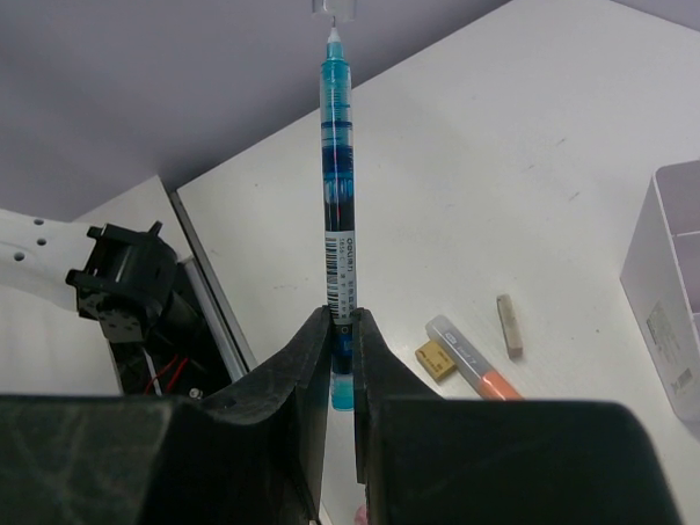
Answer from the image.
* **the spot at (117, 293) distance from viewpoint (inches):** 14.8
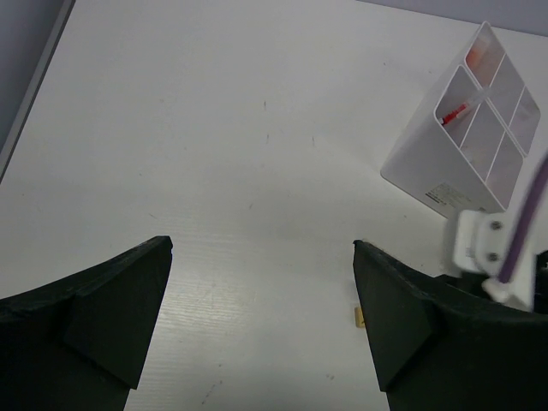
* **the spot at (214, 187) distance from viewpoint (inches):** 16.5
